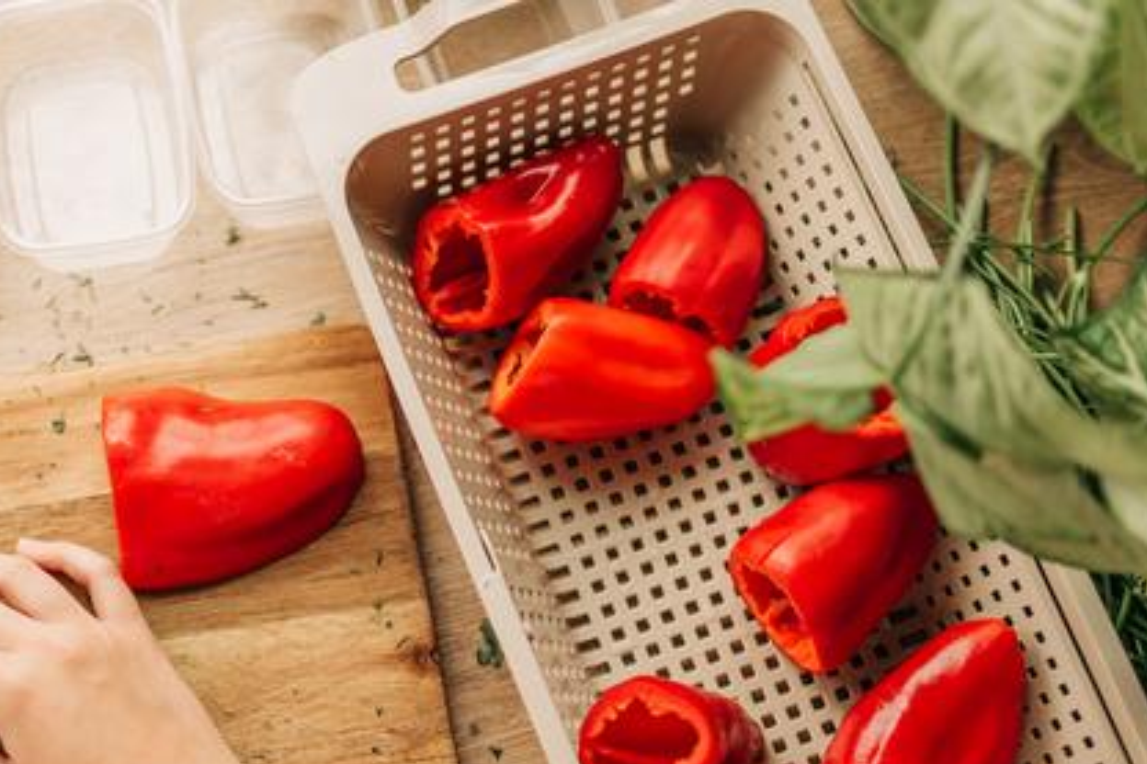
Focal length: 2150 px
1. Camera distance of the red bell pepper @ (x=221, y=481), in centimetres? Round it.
Estimated at 78 centimeters.
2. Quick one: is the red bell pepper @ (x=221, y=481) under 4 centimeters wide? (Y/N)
N
